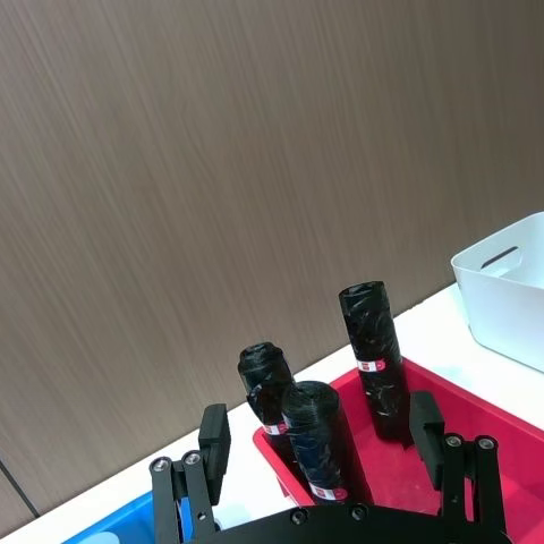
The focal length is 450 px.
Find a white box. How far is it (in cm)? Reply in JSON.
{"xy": [527, 314], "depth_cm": 47.2}
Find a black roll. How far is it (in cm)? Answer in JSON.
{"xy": [363, 300], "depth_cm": 41.9}
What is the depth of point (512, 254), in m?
0.60
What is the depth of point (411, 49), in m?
0.63
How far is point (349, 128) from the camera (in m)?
0.61
